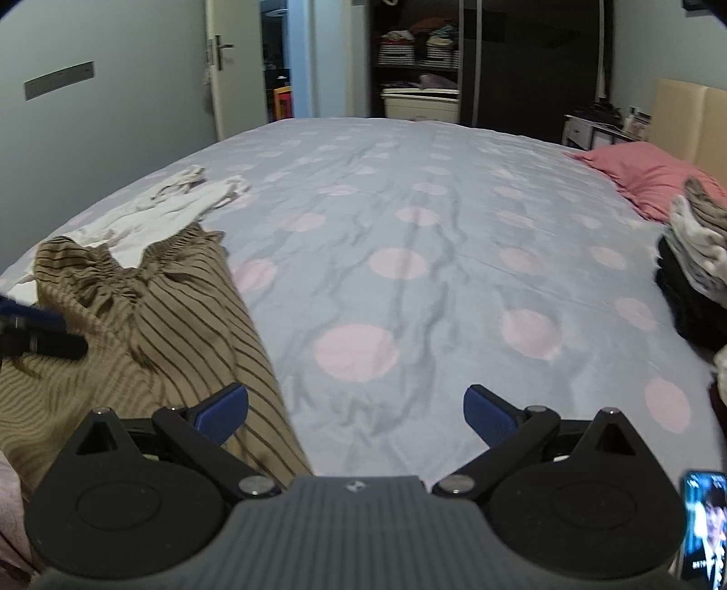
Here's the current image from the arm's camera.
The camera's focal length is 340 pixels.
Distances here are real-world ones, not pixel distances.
Prompt: I'm wondering how far the spot at column 224, row 211 is from the spot at column 426, row 377.
Response: Roughly 461 millimeters in a straight line.

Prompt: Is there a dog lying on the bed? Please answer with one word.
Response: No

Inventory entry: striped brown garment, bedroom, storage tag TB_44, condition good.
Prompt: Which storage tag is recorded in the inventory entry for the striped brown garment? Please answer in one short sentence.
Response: The recorded storage tag is TB_44.

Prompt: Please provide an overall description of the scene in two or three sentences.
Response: The photograph shows a bedroom in which a bed is covered with a pale grey sheet patterned with pink dots. A brown striped garment and a white cloth lie on the left side of the bed, while folded clothes and a pink pillow are on the right. A dark gripper with blue pads is visible in the foreground, and an open door and a wardrobe stand in the background.

Prompt: Measure how far the bed at column 409, row 253 and the white garment at column 171, row 208 are from each other.
Response: I get 420 millimeters.

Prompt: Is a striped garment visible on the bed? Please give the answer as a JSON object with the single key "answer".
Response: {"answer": "yes"}

Prompt: Which lies at a shorter distance from the camera: the bed at column 409, row 253 or the white garment at column 171, row 208?
Response: The closer one is the bed.

Prompt: Is it the spot at column 224, row 211 or the spot at column 92, row 398 that's farther from the camera?
Response: The spot at column 224, row 211, I'd say.

